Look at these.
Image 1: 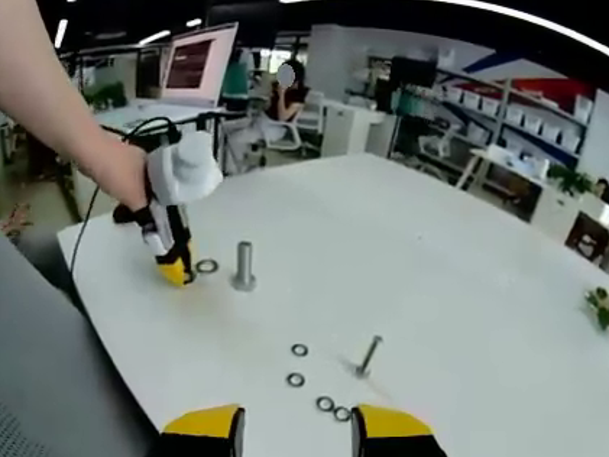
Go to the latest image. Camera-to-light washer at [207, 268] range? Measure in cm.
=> 43.8 cm
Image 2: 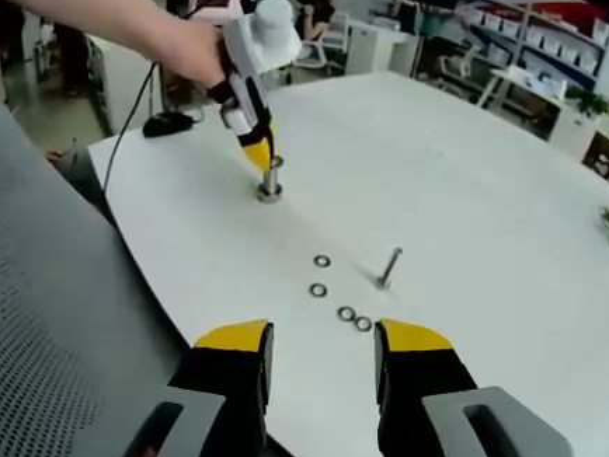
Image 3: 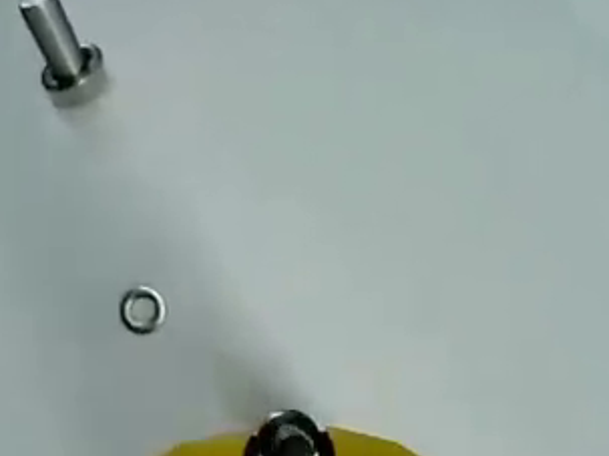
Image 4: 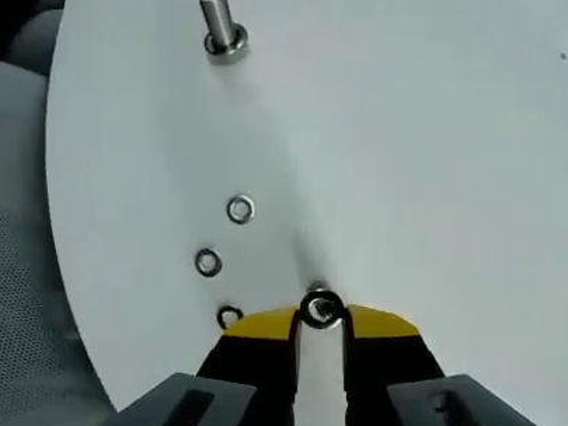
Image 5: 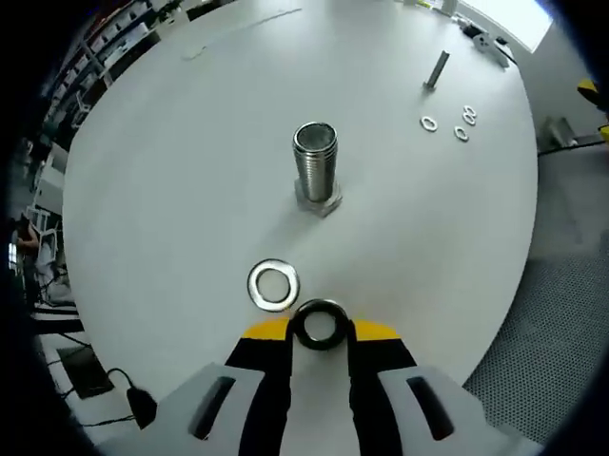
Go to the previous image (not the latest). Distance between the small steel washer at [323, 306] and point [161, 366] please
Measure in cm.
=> 14.2 cm
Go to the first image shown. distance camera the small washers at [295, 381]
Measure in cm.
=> 28.7 cm
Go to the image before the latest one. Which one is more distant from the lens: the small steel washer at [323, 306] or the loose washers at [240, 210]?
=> the loose washers
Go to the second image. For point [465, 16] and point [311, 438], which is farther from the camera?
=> point [465, 16]
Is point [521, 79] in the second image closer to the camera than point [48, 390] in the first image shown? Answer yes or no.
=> no
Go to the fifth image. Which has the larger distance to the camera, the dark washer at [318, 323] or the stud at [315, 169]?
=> the dark washer
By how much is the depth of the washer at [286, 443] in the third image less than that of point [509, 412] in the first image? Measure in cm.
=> 14.3 cm
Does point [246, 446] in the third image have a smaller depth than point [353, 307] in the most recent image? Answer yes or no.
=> yes
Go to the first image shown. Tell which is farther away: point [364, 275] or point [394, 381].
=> point [364, 275]
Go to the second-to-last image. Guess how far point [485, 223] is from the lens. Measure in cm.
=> 18.4 cm
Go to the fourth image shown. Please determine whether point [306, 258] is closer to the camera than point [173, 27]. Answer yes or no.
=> yes
